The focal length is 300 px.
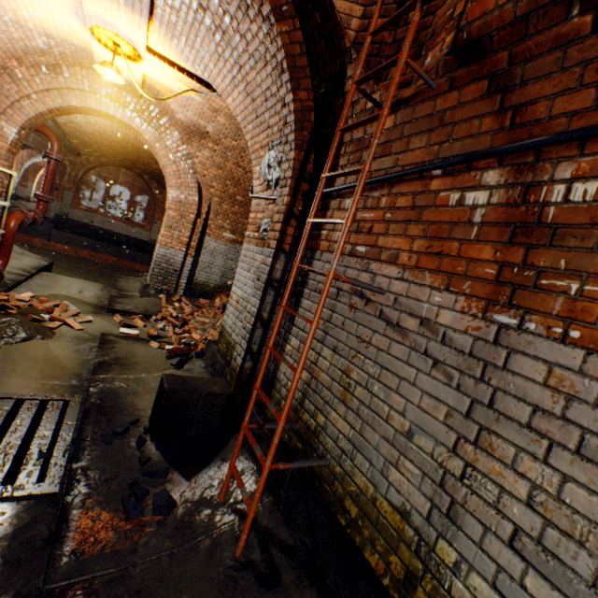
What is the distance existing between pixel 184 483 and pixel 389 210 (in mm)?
2631

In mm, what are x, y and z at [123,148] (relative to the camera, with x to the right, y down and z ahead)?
(-7869, -6778, 13430)

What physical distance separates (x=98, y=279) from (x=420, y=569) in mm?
21224

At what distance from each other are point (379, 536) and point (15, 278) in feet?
27.0

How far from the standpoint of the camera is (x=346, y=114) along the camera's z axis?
2006 mm

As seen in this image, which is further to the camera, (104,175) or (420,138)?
(104,175)

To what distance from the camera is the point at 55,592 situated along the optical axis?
1.58 meters

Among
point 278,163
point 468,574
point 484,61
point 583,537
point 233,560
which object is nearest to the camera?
point 583,537

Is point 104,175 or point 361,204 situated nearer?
point 361,204

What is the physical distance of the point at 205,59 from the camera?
421 cm

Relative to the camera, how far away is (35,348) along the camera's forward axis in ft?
13.7

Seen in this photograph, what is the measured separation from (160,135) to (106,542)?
8006 mm

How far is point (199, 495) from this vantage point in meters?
2.30

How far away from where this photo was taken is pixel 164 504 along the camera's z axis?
7.12 feet

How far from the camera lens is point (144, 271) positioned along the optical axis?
19.3 m

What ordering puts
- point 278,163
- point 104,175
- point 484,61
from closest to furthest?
point 484,61
point 278,163
point 104,175

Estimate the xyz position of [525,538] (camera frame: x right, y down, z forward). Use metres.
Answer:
(0.87, 0.92, 1.15)

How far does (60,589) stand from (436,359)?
2362mm

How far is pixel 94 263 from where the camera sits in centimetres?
1791

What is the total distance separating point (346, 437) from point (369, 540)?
1.79 feet

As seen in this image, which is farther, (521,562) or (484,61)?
(484,61)

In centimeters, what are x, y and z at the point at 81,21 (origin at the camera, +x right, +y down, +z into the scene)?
(-343, -438, 471)

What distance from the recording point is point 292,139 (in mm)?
2893
